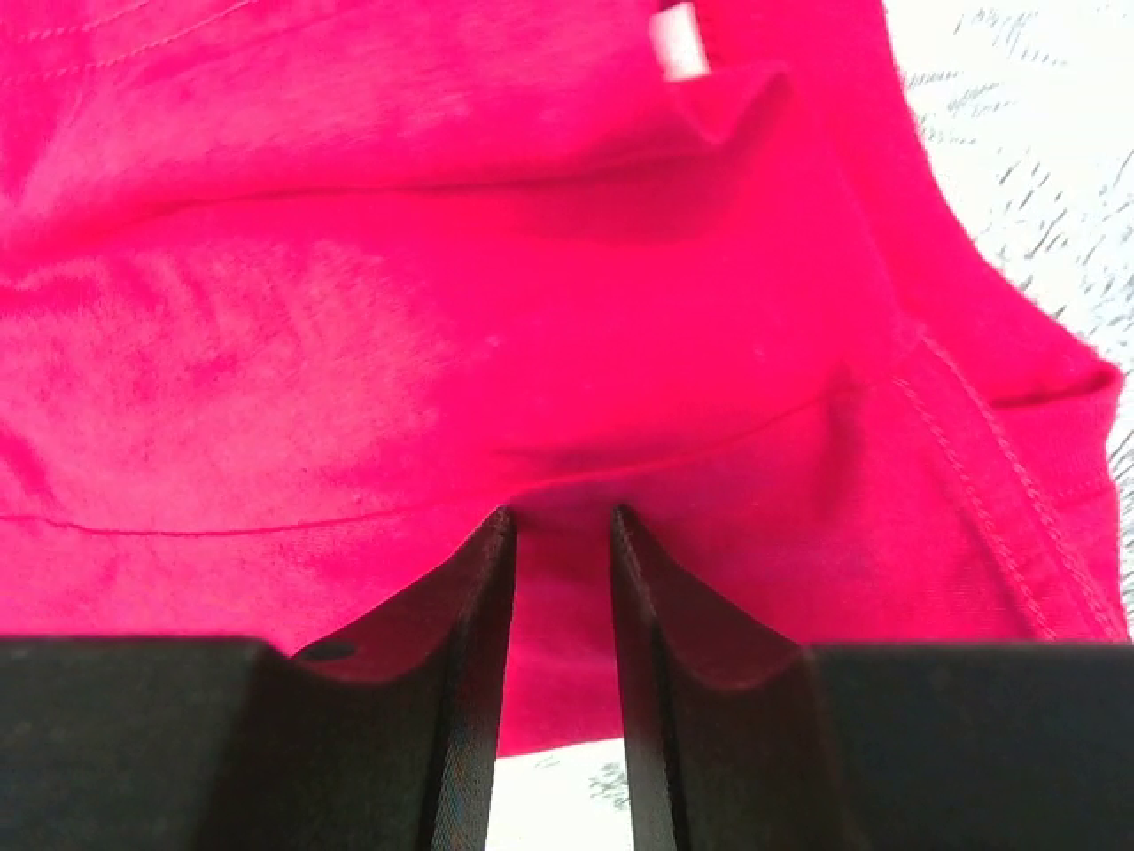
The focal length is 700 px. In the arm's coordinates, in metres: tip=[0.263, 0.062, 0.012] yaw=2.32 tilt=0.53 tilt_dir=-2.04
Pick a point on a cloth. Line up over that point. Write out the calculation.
Cloth: at (367, 273)
Going straight down, the gripper lands at: (561, 522)
Error right in the image: about -0.038 m
Error up in the image: about 0.052 m
Image right, in the arm's axes = (cos(yaw), sin(yaw)) = (cos(2.32), sin(2.32)) = (-0.681, 0.732)
Image up, in the arm's axes = (-sin(yaw), cos(yaw)) = (-0.732, -0.681)
Move = error right * image right + error up * image up = -0.038 * (-0.681, 0.732) + 0.052 * (-0.732, -0.681) = (-0.012, -0.063) m
Target = tip + move = (0.263, 0.062) + (-0.012, -0.063) = (0.251, -0.001) m
Distance to move = sqrt((-0.012)^2 + (-0.063)^2) = 0.064 m
Lined up before moving (within 0.02 m)? 0.064 >= 0.02, so no
